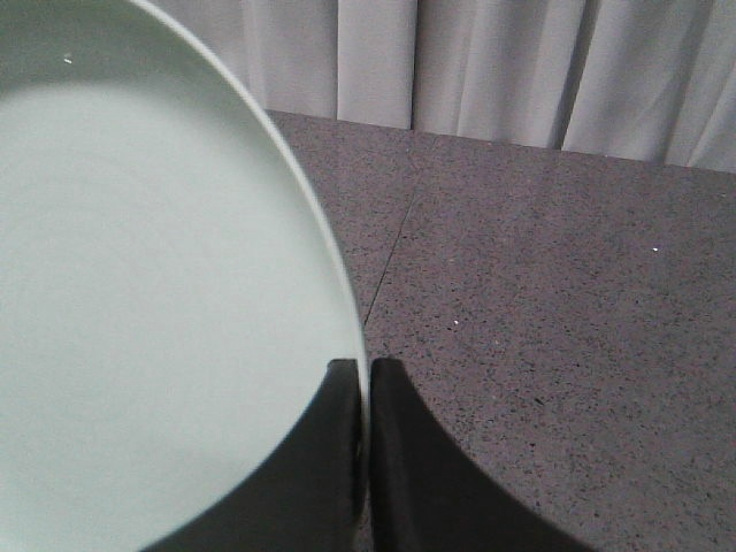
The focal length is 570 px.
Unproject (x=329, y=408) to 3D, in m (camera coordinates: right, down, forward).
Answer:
(-0.006, 0.025, 0.093)

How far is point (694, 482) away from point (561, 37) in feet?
1.410

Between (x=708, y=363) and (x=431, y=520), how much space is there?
44.1 centimetres

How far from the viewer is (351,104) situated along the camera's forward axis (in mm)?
668

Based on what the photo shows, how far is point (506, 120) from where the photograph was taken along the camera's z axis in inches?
25.16

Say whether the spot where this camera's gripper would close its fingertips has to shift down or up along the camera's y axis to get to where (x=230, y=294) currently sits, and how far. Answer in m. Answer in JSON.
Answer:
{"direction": "up", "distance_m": 0.021}

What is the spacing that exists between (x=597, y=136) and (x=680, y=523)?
1.419 ft

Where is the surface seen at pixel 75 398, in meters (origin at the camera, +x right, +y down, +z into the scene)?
(-0.079, 0.038, 0.156)

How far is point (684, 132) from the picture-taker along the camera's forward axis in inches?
24.16

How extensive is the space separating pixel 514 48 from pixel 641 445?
1.325 feet

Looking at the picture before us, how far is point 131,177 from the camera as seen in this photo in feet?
0.470

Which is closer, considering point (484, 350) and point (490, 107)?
point (484, 350)

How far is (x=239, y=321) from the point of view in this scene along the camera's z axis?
0.456 feet

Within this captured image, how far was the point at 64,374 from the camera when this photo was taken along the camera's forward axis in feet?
0.511

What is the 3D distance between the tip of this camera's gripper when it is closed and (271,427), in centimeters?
3.1

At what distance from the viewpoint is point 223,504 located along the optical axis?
0.221 ft

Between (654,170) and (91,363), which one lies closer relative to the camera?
(91,363)

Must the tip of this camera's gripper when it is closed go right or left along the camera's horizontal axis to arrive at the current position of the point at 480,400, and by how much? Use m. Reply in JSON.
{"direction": "right", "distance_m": 0.072}

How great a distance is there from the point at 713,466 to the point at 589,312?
0.133m

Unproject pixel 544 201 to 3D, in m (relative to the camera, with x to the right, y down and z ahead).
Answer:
(0.172, -0.054, 0.552)

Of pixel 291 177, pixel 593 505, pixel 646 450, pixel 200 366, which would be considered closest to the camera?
pixel 291 177

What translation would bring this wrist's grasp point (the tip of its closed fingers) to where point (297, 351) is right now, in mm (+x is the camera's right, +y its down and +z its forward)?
(-16, -8, 14)

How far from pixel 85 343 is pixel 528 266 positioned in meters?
0.382

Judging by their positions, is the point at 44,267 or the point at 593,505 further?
the point at 593,505

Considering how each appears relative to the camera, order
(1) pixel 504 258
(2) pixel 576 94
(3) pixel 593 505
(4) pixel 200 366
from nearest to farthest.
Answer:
(4) pixel 200 366 → (3) pixel 593 505 → (1) pixel 504 258 → (2) pixel 576 94

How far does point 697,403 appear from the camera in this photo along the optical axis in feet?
1.301

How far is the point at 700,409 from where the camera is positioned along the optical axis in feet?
1.287
